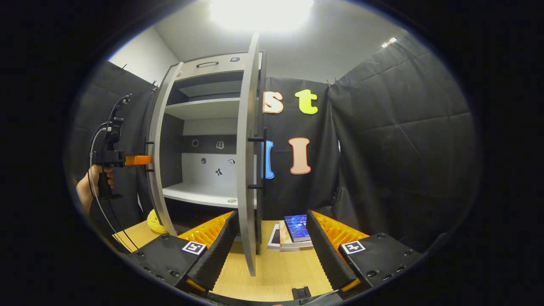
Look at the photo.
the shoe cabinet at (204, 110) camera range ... 54.9 cm
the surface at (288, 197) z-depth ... 103.1 cm
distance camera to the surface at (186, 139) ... 70.1 cm
